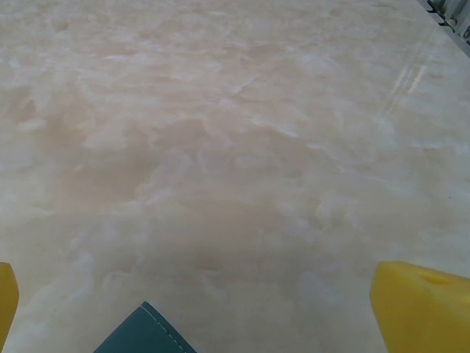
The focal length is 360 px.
Which way to the teal holder located at (144,337) from the tool tip, left or right? Format: JSON
Answer: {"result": "left"}
Along the gripper's pointing direction, would the teal holder located at (144,337) lie beyond a 5.7cm advance? Format: JSON
Answer: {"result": false}
